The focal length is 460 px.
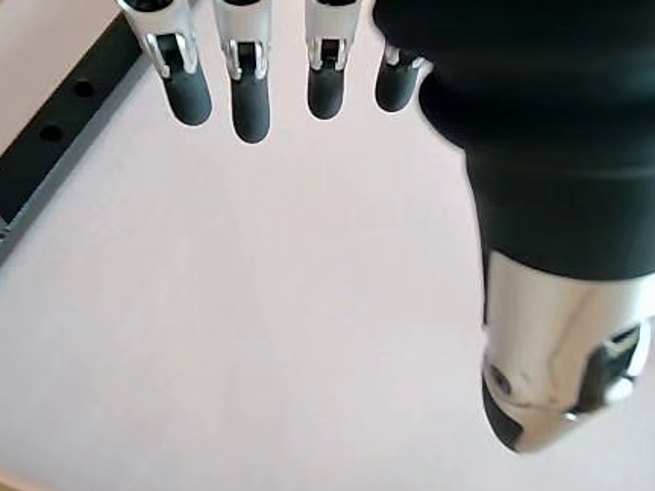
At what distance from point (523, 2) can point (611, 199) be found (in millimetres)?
23

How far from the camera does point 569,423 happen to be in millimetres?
84

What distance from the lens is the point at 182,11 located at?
0.105 metres

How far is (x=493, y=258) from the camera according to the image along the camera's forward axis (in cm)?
7.0

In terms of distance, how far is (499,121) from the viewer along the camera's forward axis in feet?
0.179

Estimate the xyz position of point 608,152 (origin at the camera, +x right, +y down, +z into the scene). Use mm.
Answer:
(29, -10, 50)

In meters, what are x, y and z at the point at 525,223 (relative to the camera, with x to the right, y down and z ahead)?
(0.025, -0.003, 0.061)

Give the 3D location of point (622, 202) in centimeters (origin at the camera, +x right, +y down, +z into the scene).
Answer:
(3.2, -0.5, 5.2)

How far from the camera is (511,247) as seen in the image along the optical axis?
6.5cm

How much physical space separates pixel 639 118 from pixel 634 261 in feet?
0.057

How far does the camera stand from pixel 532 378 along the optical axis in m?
0.075

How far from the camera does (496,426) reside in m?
0.100

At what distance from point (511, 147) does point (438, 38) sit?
0.052 ft

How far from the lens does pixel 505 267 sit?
0.067 m

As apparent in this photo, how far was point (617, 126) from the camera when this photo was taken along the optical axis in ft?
0.160

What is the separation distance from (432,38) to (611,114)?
0.021 meters

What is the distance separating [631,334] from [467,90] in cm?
4.1
